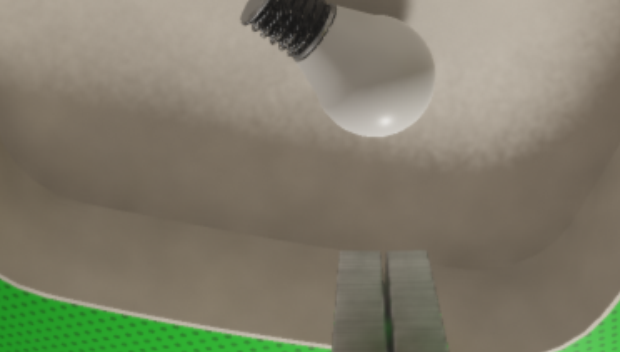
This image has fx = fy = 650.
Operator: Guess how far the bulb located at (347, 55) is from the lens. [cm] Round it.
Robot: Approx. 23cm.
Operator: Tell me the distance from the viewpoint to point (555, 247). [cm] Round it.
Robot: Approx. 34cm.
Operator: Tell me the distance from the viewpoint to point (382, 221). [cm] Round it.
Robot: Approx. 34cm.
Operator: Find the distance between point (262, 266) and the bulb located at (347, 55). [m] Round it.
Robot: Approx. 0.14m.
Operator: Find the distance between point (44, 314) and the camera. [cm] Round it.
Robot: Approx. 41cm.
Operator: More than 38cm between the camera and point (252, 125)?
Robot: No.
